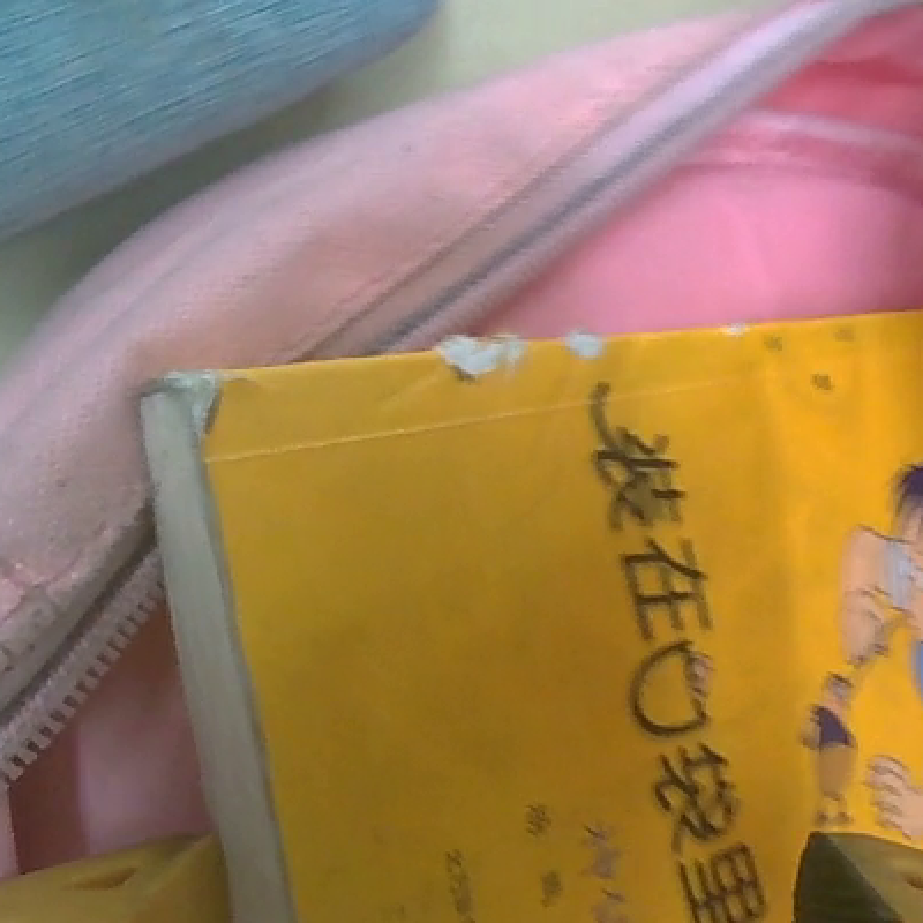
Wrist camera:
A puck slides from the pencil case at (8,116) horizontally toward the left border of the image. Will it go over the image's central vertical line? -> no
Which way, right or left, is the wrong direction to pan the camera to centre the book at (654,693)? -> left
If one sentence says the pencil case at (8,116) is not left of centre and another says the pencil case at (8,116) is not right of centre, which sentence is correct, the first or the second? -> the second
